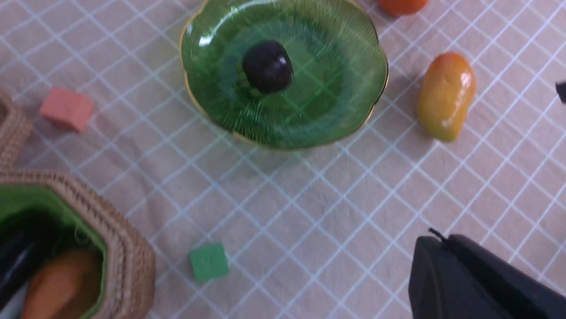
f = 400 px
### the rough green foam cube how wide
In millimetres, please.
Somewhere near 33mm.

